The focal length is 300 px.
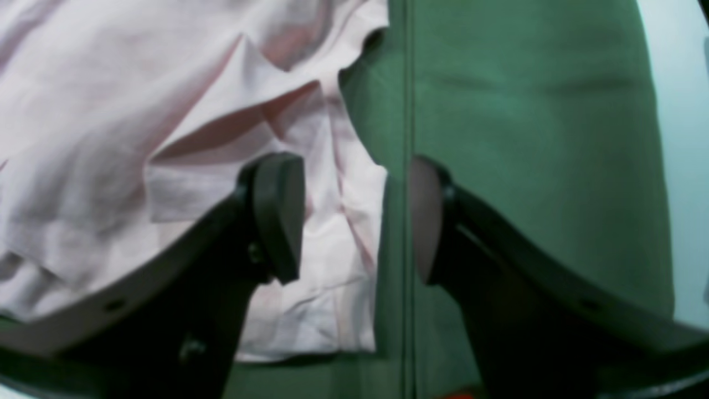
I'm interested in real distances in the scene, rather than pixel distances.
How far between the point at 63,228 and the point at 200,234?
0.490 ft

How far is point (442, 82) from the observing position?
0.202 meters

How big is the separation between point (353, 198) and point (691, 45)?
0.913 ft

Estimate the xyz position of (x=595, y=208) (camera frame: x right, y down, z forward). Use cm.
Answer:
(15.8, 0.6, 19.9)

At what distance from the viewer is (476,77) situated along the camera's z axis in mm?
204

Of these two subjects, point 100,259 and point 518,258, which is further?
point 100,259

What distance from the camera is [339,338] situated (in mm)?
179

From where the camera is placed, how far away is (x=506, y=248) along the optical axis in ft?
0.223

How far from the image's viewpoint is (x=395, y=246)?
18.9cm

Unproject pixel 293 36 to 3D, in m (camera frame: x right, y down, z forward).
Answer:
(-0.039, -0.104, 0.192)

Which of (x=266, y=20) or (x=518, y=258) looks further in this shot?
(x=266, y=20)

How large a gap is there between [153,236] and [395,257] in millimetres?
142

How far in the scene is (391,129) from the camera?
0.645ft

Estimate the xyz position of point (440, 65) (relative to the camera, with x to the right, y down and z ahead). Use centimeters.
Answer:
(5.7, -9.0, 20.4)

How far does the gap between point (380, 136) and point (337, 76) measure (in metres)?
0.046

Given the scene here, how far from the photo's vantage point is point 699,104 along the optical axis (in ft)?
0.702

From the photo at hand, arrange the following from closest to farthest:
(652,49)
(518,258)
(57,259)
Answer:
(518,258), (57,259), (652,49)

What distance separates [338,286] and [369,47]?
0.155 metres

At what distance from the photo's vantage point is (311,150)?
18.3 centimetres

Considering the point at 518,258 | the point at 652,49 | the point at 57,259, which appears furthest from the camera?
the point at 652,49

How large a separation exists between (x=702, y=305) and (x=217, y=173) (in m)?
0.323

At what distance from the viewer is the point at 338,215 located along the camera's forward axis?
0.182 metres

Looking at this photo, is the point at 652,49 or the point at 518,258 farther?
the point at 652,49
